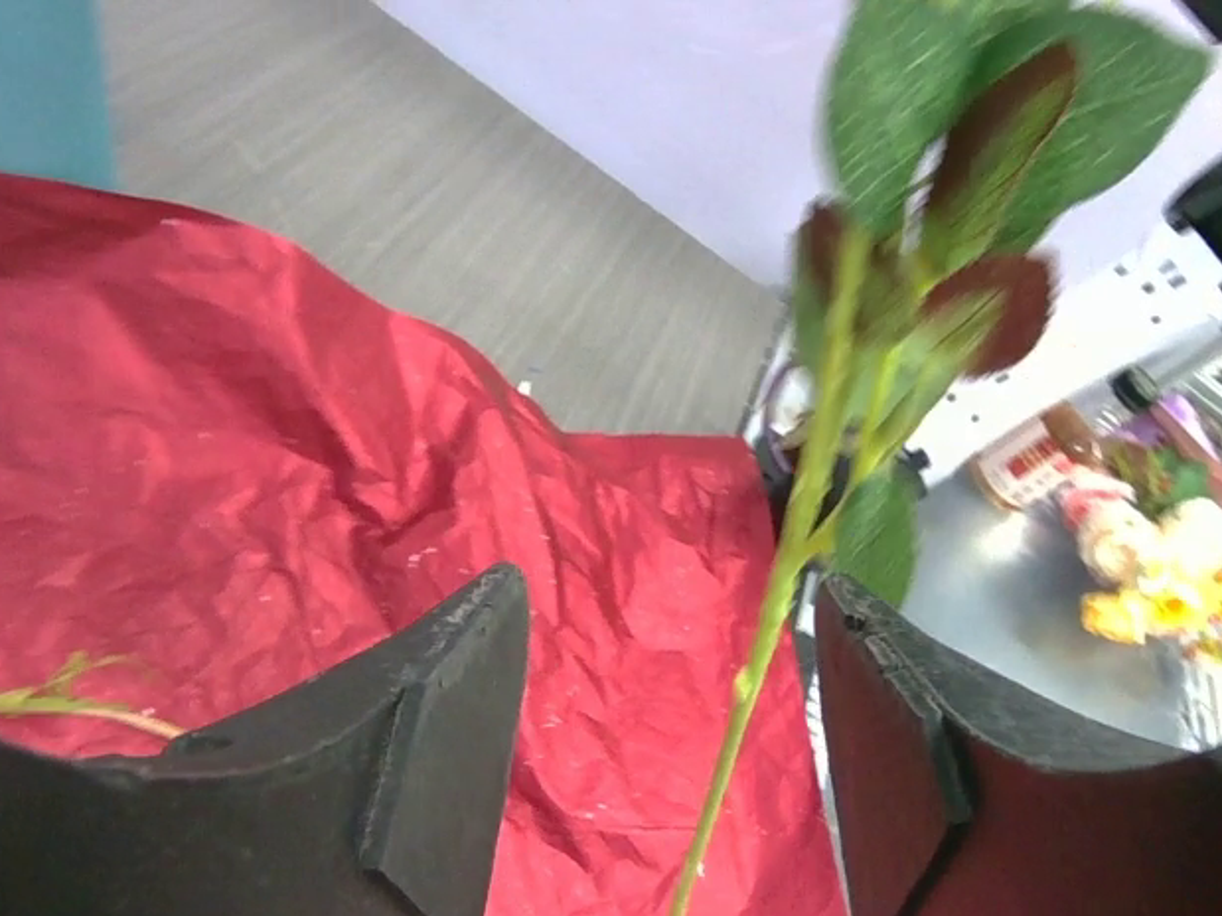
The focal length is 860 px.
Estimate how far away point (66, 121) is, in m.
0.342
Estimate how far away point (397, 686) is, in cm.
8.9
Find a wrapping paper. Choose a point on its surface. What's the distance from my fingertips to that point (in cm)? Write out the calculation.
Where the fingertips would meet: pixel (666, 581), depth ~ 14.9 cm
Wrapping paper: pixel (190, 468), depth ~ 41.5 cm
Forward = object depth - fingertip depth = 41.5 - 14.9 = 26.6 cm
Right of the fingertips ~ -23.8 cm
Down from the fingertips ~ -2.3 cm
Distance = sqrt(forward**2 + right**2 + down**2) = sqrt(26.6**2 + (-23.8)**2 + (-2.3)**2) = 35.8 cm
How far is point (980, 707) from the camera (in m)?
0.081
